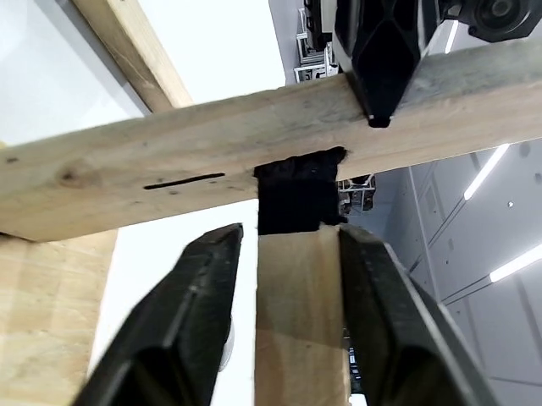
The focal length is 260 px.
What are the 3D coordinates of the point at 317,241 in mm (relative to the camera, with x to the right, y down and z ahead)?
(13, 8, 85)

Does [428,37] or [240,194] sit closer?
[428,37]

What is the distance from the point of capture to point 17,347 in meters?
0.115

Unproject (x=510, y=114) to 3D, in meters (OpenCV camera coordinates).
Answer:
(0.082, -0.036, 0.091)

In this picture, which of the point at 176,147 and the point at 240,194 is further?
the point at 240,194

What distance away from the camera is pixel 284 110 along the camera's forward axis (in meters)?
0.084

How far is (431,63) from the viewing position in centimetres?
8.3

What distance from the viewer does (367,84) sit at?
7.9 cm

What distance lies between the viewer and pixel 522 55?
82 mm

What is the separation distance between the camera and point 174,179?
95 mm

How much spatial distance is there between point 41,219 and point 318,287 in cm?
11.5

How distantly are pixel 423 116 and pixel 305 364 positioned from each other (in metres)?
0.086

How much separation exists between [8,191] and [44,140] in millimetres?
22

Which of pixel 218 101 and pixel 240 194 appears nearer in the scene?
pixel 218 101

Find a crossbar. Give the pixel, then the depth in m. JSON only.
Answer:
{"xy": [301, 297], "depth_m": 0.081}

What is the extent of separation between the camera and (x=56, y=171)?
0.088m

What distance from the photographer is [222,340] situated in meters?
0.077
